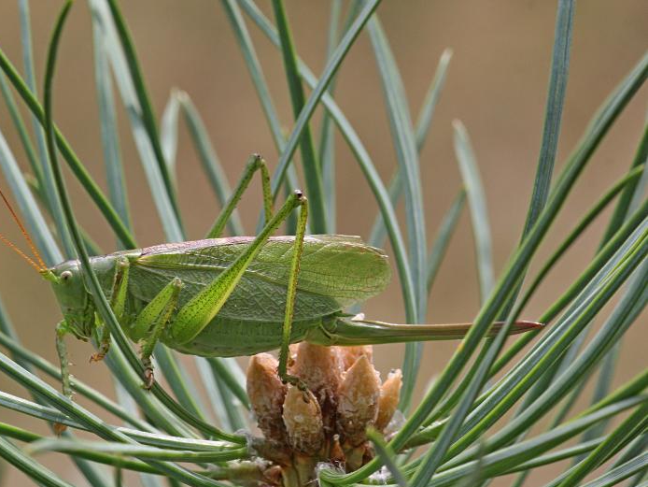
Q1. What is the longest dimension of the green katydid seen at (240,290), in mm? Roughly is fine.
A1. It measures roughly 50 millimeters.

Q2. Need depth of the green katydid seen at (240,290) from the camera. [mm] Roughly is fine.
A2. Looks like 131 millimeters.

